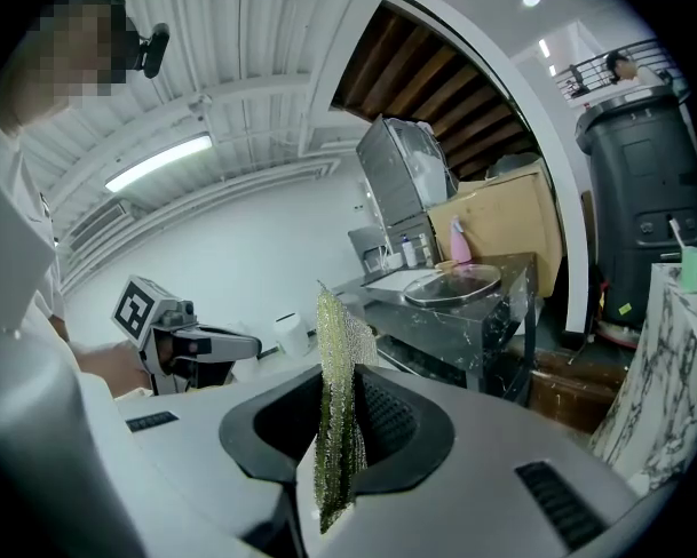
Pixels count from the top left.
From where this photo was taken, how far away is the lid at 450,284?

0.501 meters.

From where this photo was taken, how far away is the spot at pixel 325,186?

2.790 meters.

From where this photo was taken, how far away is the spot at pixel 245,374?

1.877 meters.

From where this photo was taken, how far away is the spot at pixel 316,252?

2.700 meters.

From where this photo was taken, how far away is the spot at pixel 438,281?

0.566 meters.

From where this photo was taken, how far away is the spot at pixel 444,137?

1.688 meters.

